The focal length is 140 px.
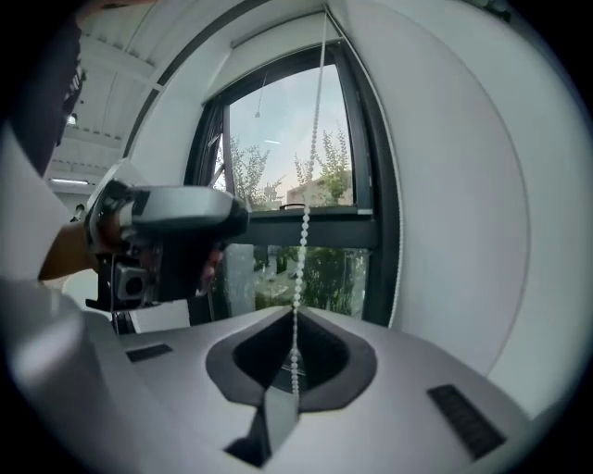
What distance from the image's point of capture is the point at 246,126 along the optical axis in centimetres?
59.9

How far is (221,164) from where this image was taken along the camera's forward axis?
658mm

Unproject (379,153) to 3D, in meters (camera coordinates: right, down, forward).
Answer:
(0.164, -0.174, 0.233)

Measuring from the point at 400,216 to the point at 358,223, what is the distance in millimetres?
98

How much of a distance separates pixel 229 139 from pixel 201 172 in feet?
0.843

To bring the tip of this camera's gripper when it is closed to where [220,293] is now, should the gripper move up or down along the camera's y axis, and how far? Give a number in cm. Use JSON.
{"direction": "down", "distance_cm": 26.0}

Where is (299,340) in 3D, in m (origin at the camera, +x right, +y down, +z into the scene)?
(0.001, 0.080, 0.096)

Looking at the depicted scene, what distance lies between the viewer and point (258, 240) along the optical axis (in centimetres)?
40.3

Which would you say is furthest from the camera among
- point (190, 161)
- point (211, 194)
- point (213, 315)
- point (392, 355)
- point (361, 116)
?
point (213, 315)

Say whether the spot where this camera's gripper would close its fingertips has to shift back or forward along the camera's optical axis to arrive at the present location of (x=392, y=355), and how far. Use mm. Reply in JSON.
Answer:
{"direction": "back", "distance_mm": 65}

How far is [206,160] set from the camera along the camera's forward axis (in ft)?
1.849

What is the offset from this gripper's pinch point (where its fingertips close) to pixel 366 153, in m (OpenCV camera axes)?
(0.164, -0.252, 0.167)

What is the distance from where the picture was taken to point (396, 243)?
227 mm

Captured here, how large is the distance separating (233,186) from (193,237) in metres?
0.708

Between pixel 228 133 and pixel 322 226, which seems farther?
pixel 228 133

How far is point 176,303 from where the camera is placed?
1.552ft

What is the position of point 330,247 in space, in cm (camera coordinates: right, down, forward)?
(7.7, 2.1, 32.9)

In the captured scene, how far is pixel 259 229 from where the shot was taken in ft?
1.307

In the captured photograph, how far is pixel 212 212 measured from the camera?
79 mm

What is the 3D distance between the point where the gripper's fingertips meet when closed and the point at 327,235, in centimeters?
24.4

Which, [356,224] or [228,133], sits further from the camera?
[228,133]

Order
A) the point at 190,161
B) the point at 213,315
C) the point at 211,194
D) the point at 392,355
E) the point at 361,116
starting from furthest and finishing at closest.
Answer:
the point at 213,315, the point at 190,161, the point at 361,116, the point at 211,194, the point at 392,355

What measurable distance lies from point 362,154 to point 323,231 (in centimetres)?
20.7

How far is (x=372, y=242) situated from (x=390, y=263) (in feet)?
0.236

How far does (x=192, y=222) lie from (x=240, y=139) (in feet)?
2.616

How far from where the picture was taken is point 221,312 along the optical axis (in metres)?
0.715

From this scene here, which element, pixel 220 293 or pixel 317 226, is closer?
pixel 317 226
